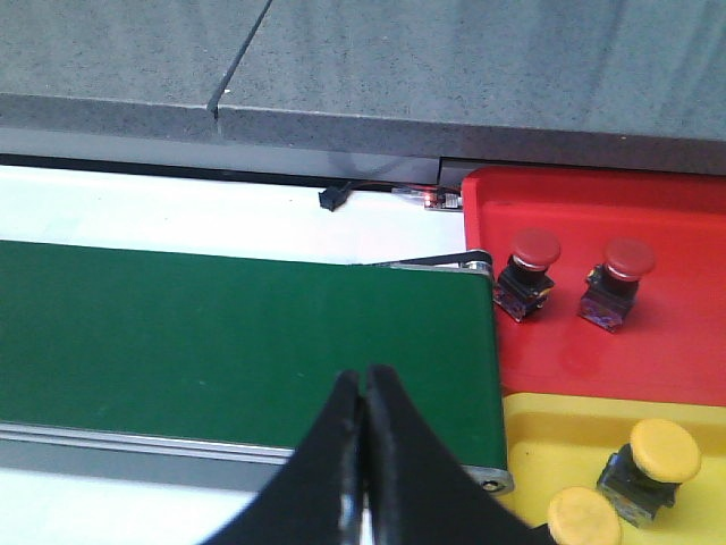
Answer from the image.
> What vertical direction in the picture is the yellow cap located at (666, 453) from the red tray located at (666, 357), up or down?
1. up
2. down
2
> Imagine sliding the red tray located at (666, 357) to where the yellow tray located at (563, 437) is: how far left/right, up/down and forward/back does it go, by the camera's axes?
1. right: 10 cm / up: 5 cm / back: 5 cm
2. left: 10 cm / down: 5 cm / back: 5 cm
3. left: 10 cm / up: 5 cm / back: 5 cm
4. right: 10 cm / down: 5 cm / back: 5 cm
2
> Hey, can you tell me if the yellow cap located at (666, 453) is wider than 2.4 cm?
1. Yes
2. No
1
